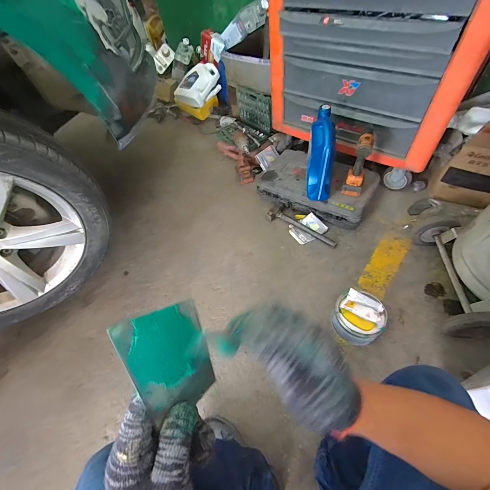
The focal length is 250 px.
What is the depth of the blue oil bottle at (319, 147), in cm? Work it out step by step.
Endpoints: (327, 104), (316, 201)
Physical size ≈ 40.2 cm
Apparent size = sqrt((327 - 316)^2 + (201 - 104)^2) = 98 px
Distance from the camera = focal length * physical size / apparent size = 250 * 40.2 / 98 = 102.6 cm
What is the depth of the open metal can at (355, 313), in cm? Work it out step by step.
Endpoints: (334, 306), (384, 330)
Physical size ≈ 18.1 cm
Apparent size = sqrt((384 - 334)^2 + (330 - 306)^2) = 55 px
Distance from the camera = focal length * physical size / apparent size = 250 * 18.1 / 55 = 82.3 cm
